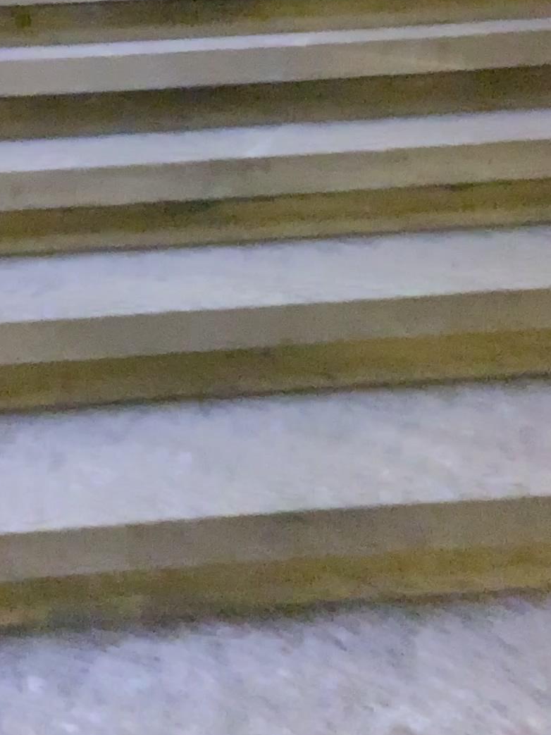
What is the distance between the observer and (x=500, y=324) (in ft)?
5.48

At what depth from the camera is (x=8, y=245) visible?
1.86 m

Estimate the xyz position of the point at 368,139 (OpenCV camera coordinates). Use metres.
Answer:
(0.16, -0.38, 1.87)

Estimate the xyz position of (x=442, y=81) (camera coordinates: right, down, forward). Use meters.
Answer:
(0.34, -0.57, 2.25)

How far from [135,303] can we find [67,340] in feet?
0.36

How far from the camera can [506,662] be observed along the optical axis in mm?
1311

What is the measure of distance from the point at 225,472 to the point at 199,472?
0.11 feet

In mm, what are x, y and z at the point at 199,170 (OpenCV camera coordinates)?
(-126, -325, 1859)

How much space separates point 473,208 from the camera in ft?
6.32

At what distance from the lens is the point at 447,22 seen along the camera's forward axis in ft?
7.77

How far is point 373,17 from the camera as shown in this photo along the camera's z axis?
2.40 m

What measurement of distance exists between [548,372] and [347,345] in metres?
0.30

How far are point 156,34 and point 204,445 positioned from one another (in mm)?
1191

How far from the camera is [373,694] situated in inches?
49.6

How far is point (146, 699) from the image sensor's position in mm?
1262

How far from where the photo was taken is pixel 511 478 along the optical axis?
140 cm
